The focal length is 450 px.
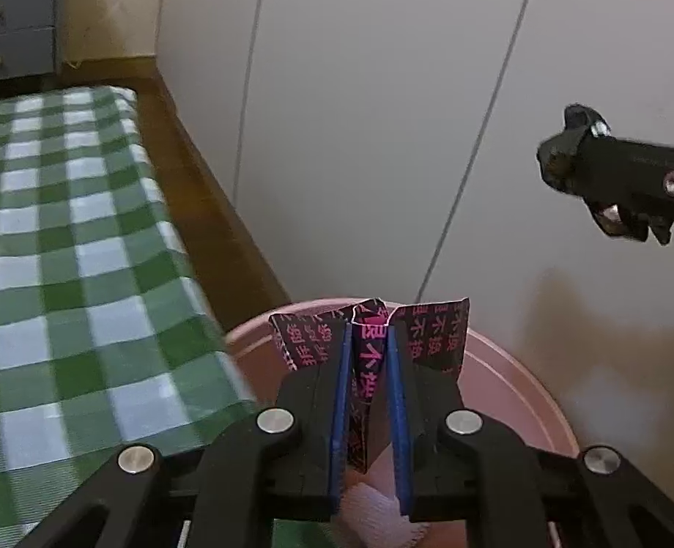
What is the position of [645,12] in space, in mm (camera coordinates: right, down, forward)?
(165, -136, 168)

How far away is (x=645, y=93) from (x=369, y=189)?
0.275 m

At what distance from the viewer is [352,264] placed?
1.581 feet

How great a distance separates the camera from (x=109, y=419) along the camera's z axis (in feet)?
0.601

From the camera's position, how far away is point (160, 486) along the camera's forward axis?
69mm

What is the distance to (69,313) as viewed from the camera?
0.221m

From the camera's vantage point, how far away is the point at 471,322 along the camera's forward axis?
346 mm

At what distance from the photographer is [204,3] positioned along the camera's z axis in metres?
0.782

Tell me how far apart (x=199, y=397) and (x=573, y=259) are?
22.9 cm

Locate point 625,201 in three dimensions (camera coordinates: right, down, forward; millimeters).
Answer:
(75, -17, 99)

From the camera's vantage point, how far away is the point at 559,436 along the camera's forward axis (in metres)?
0.262

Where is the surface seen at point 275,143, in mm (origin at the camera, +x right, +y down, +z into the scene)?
(-85, -174, 588)

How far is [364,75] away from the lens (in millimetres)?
393

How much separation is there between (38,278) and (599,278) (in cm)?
34.2

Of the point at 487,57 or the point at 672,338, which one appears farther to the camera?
the point at 487,57

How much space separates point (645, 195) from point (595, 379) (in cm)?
21.0

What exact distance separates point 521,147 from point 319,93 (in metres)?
0.271

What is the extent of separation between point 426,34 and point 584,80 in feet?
0.477

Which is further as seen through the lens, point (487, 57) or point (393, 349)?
point (487, 57)

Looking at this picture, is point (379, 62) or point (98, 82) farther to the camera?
point (98, 82)

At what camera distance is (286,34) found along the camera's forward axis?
0.507 metres

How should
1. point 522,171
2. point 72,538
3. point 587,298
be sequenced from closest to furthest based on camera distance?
point 72,538 → point 587,298 → point 522,171

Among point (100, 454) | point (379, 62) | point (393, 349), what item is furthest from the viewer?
point (379, 62)
